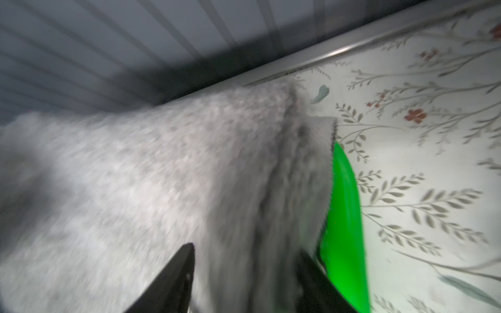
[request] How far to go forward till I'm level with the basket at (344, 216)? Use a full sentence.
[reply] Depth-wise, along the approach, the basket at (344, 216) lies in front of the fingers by 13 millimetres.
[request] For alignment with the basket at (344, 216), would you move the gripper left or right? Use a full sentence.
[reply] Relative to the gripper, the basket at (344, 216) is on the right.
